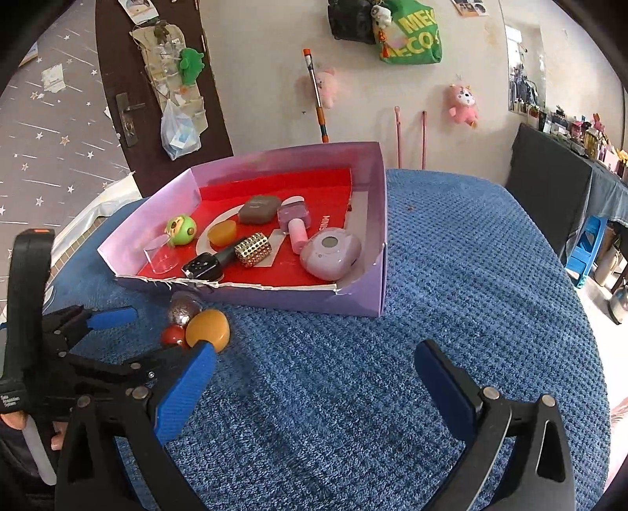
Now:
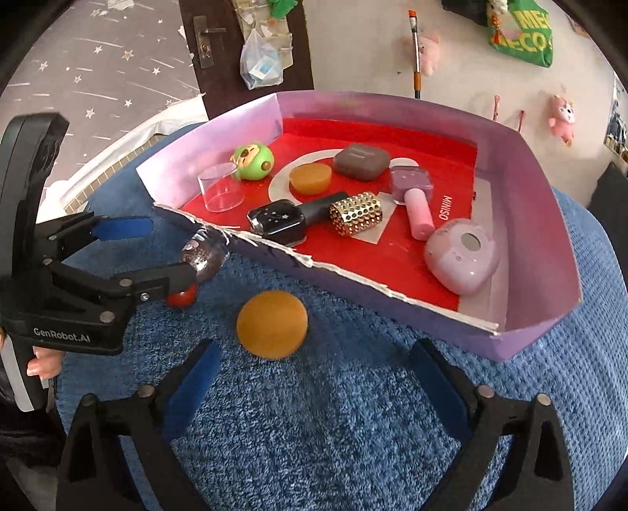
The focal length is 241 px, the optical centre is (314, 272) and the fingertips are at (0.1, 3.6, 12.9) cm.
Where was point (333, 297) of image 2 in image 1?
[246, 307]
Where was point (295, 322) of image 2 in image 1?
[221, 328]
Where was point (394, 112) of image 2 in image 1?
[284, 161]
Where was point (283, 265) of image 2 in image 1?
[206, 293]
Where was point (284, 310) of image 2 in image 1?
[211, 320]
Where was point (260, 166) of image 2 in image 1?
[186, 232]
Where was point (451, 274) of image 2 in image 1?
[318, 268]
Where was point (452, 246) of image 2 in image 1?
[314, 249]
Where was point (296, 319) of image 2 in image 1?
[221, 326]
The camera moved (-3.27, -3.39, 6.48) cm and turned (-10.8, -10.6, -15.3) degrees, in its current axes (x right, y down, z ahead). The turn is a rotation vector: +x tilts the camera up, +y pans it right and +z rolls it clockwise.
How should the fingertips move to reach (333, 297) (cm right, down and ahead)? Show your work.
Match in image 1: (246, 307)
Lens distortion: small
With the camera's turn undone = (246, 307) rotated by (10.8, 10.6, 15.3) degrees = (291, 249)
Disparity in y = 249 - 297 = -48 px
Pixels from centre = 249 - 272 = -23 px
Depth = (focal length × move down - pixels from centre × move ahead) / disparity = (241 × (-3.39) - (-23) × 6.48) / (-48) = (-816.99 - (-149.04)) / (-48) = -667.95 / (-48) = 13.9 cm
Right of the camera = (x - centre x) × depth / focal length = (333 - 314) × 13.9 / 241 = 1.1 cm
Down from the camera = (y - centre y) × depth / focal length = (297 - 272) × 13.9 / 241 = 1.4 cm
Offset = (right, down, depth) - fingertips = (1.1, 1.4, 13.9) - (0.1, 3.6, 12.9) = (1.0, -2.2, 1.0) cm
Between the fingers? no
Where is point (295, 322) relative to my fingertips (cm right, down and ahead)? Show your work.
Match in image 1: (221, 328)
Lens distortion: small
With the camera's turn undone = (221, 328) rotated by (10.8, 10.6, 15.3) degrees = (265, 261)
Disparity in y = 261 - 322 = -61 px
Pixels from centre = 261 - 272 = -11 px
Depth = (focal length × move down - pixels from centre × move ahead) / disparity = (241 × (-3.39) - (-11) × 6.48) / (-61) = (-816.99 - (-71.28)) / (-61) = -745.71 / (-61) = 12.2 cm
Right of the camera = (x - centre x) × depth / focal length = (295 - 314) × 12.2 / 241 = -1.0 cm
Down from the camera = (y - centre y) × depth / focal length = (322 - 272) × 12.2 / 241 = 2.5 cm
Offset = (right, down, depth) - fingertips = (-1.0, 2.5, 12.2) - (0.1, 3.6, 12.9) = (-1.1, -1.1, -0.7) cm
Between the fingers? maybe
